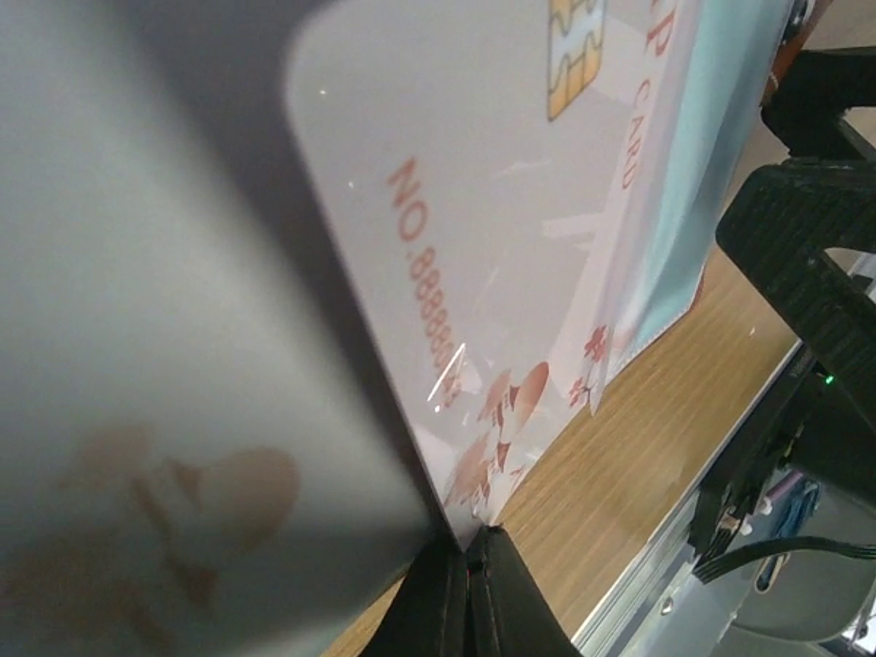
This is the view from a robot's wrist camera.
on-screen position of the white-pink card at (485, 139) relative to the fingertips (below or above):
above
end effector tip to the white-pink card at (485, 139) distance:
0.07 m
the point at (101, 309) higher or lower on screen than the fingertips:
higher
